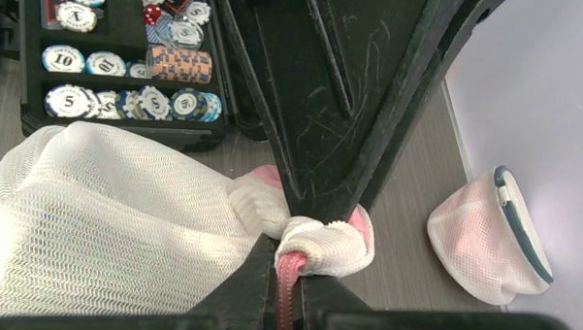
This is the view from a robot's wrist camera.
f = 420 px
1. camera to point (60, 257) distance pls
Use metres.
0.123 m
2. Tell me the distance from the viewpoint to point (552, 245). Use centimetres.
59.2 cm
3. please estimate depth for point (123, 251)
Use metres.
0.134 m
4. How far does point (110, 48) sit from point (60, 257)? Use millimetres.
407 mm
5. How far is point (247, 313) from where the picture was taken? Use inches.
3.1 in
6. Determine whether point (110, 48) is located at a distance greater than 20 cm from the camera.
Yes
